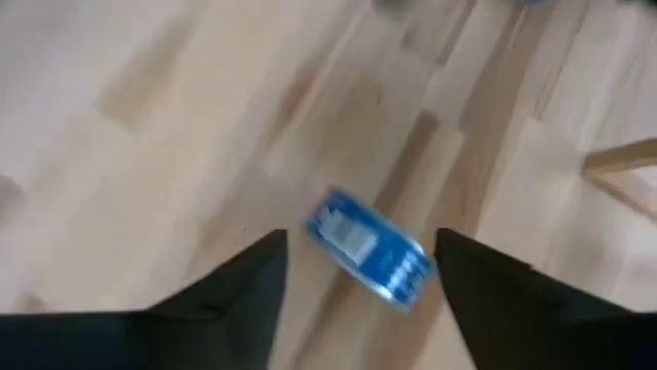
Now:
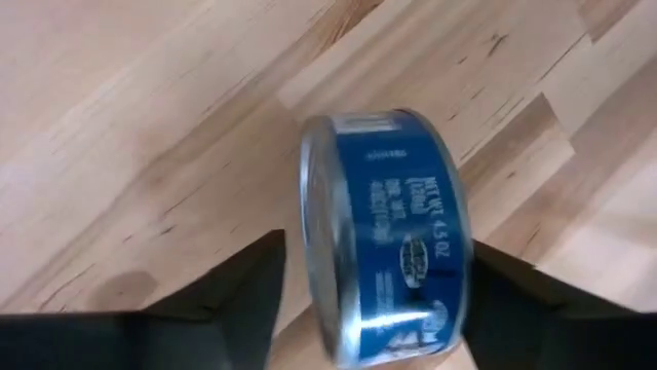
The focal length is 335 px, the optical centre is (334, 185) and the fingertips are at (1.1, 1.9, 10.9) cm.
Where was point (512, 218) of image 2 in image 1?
[438, 203]
